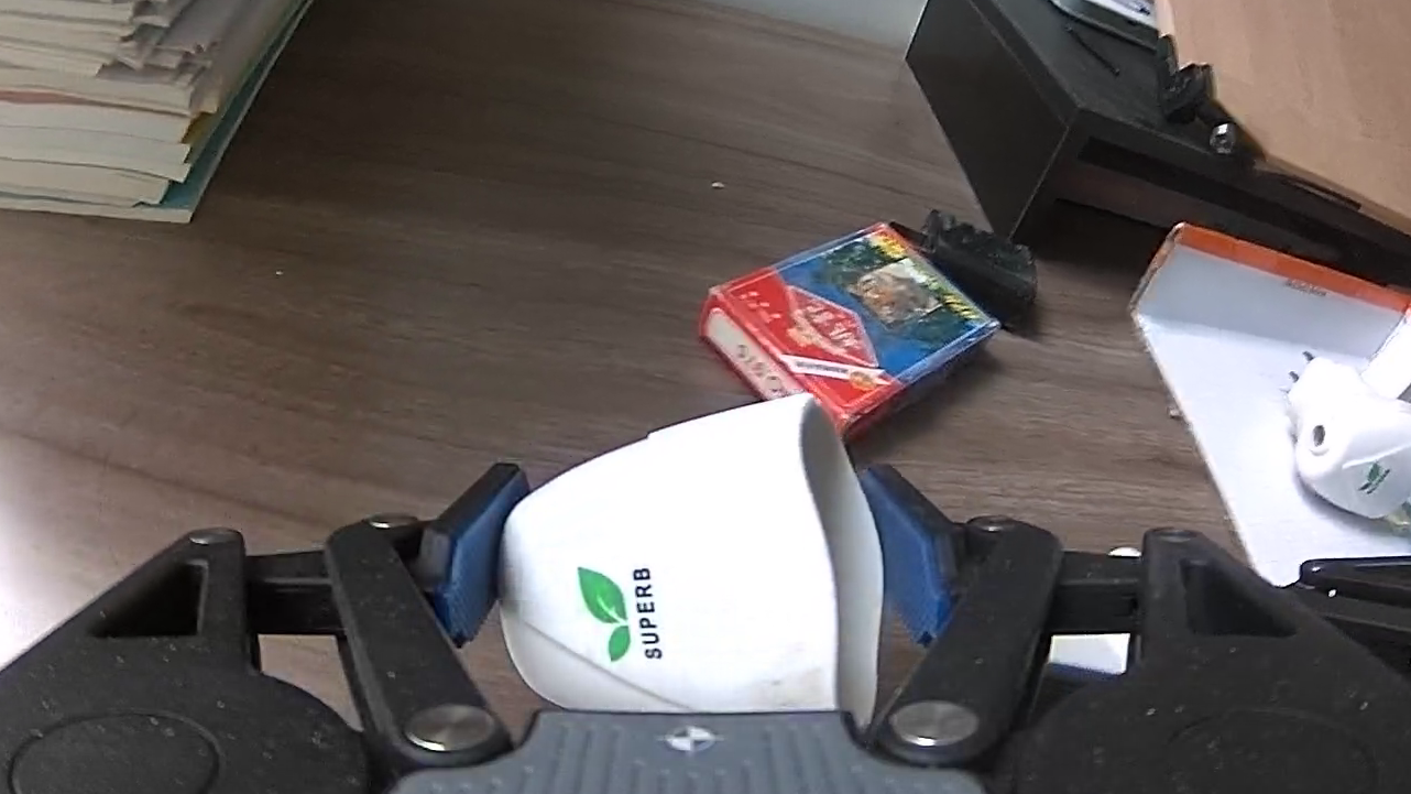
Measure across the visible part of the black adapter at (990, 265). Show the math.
Actual span ≈ 5.5 cm
Edges: (931, 211), (1037, 308)
Span in the image = √((1037 − 931)² + (308 − 211)²) = 144 px
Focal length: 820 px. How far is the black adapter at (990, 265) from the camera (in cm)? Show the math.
Distance = focal length × actual span / span in the image = 820 × 5.5 / 144 = 31.3 cm
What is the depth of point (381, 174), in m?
0.282
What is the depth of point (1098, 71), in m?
0.341
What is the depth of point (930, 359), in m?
0.248
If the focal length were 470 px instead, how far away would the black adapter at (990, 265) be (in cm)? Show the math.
Distance = focal length × actual span / span in the image = 470 × 5.5 / 144 = 18.0 cm
